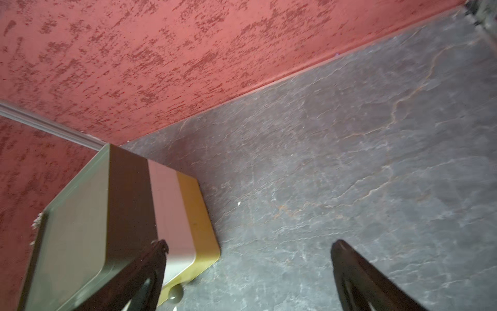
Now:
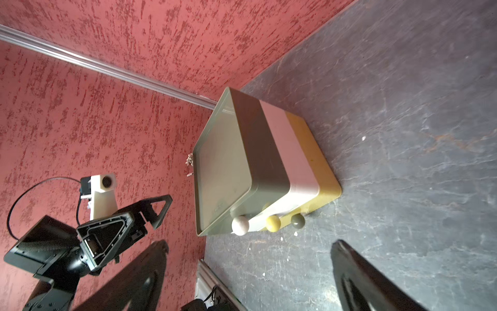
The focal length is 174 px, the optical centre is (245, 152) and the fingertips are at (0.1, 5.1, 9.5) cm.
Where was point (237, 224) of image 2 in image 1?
out of view
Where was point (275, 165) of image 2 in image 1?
[145, 236]
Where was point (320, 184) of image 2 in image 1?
[197, 250]
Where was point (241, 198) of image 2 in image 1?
[90, 282]
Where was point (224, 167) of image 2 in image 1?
[80, 238]
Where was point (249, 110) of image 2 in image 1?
[129, 173]
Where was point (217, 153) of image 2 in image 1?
[77, 218]
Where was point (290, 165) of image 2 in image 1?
[166, 233]
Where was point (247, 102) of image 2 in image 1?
[131, 163]
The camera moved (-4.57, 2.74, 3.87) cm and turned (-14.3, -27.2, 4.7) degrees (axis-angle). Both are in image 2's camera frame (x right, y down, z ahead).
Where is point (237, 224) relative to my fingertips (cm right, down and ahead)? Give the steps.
Same point in image 1: out of view, so can't triangulate
Estimated depth ≈ 27.3 cm
Right of the camera ≈ -1.2 cm
Down from the camera ≈ 10.5 cm
From the fingertips = (right, down, depth) − fingertips = (-1.2, 10.5, 27.3) − (0.1, 5.1, 9.5) = (-1.3, 5.4, 17.8) cm
Is that point where the fingertips would close? no
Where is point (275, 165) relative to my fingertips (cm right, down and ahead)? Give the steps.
Same point in image 1: (145, 236)
Lens distortion: small
Corrected for the turn = (145, 236) rotated by (14.3, 27.2, -4.7) degrees = (245, 183)
Parallax in x = 245 − 275 = -30 px
Pixels from centre = 245 − 245 = 0 px
Depth = (focal length × move right − pixels from centre × move ahead) / parallax = (174 × (-4.57) − 0 × 3.87) / (-30) = (-795.18 − 0) / (-30) = -795.18 / (-30) = 26.5 cm
Right of the camera = (x − centre x) × depth / focal length = (275 − 245) × 26.5 / 174 = 4.6 cm
Down from the camera = (y − centre y) × depth / focal length = (165 − 152) × 26.5 / 174 = 2.0 cm
From the fingertips = (right, down, depth) − fingertips = (4.6, 2.0, 26.5) − (0.1, 5.1, 9.5) = (4.5, -3.1, 17.0) cm
Is that point where the fingertips would close? no
